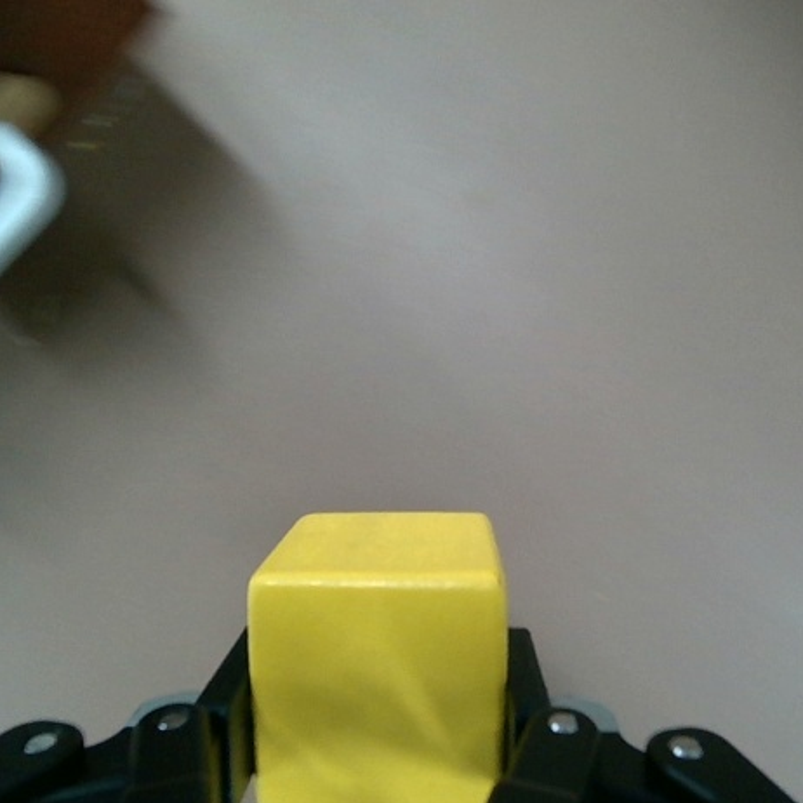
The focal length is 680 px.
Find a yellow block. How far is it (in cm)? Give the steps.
Position in the image: (379, 609)
Endpoints: (251, 663), (506, 663)
Span in pixels = 506 - 251 = 255 px
Actual span: about 5.2 cm
Depth = focal length * actual span / span in pixels = 680 * 5.2 / 255 = 13.9 cm
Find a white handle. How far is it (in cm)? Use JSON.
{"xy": [23, 199], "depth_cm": 26.3}
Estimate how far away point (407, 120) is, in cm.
40.0
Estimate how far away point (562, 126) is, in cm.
39.9
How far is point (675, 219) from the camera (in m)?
0.40
